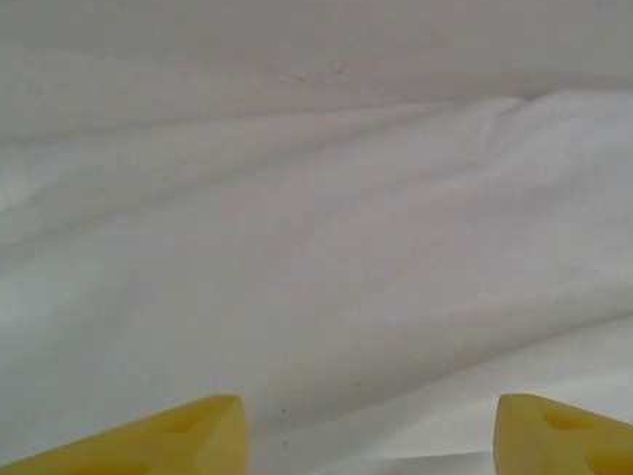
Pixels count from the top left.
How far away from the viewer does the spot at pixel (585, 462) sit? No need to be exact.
approx. 7 cm
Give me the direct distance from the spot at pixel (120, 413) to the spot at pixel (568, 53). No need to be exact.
approx. 19 cm
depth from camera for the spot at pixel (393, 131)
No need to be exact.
approx. 19 cm
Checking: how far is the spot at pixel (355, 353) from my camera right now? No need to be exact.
approx. 19 cm
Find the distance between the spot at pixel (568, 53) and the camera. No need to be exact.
approx. 20 cm
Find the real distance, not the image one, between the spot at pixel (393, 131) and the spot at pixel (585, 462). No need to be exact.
approx. 13 cm
